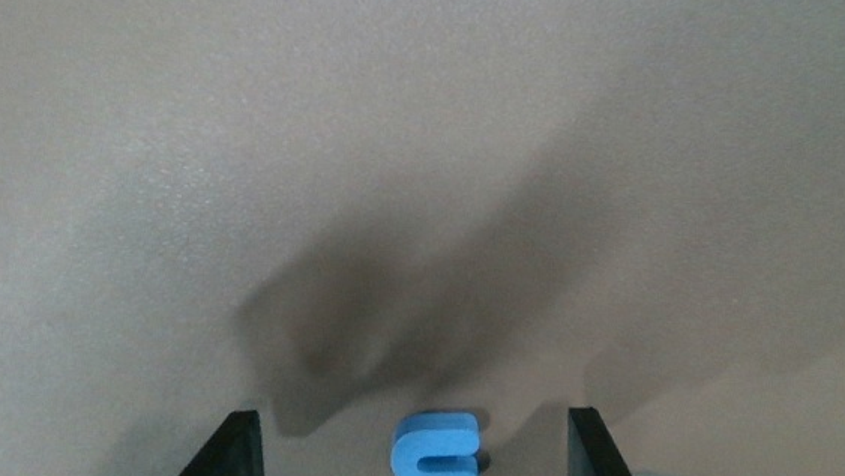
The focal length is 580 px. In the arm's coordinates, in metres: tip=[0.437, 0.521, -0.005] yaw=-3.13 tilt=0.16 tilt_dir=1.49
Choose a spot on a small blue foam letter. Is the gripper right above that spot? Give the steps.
Small blue foam letter: pixel (436, 445)
Spot straight below the gripper: (415, 422)
Gap right in the image ≈ 0.006 m
Gap up in the image ≈ -0.001 m
Image right, in the arm's axes = (cos(yaw), sin(yaw)) = (cos(-3.13), sin(-3.13)) = (-1.000, -0.012)
Image up, in the arm's axes = (-sin(yaw), cos(yaw)) = (0.012, -1.000)
Move = gap right * image right + gap up * image up = 0.006 * (-1.000, -0.012) + (-0.001) * (0.012, -1.000) = (-0.006, 0.001) m
Target = tip + move = (0.437, 0.521) + (-0.006, 0.001) = (0.431, 0.522) m
Length of the move = sqrt((-0.006)^2 + 0.001^2) = 0.006 m
Lined up (within 0.02 m)? 0.006 < 0.02, so yes
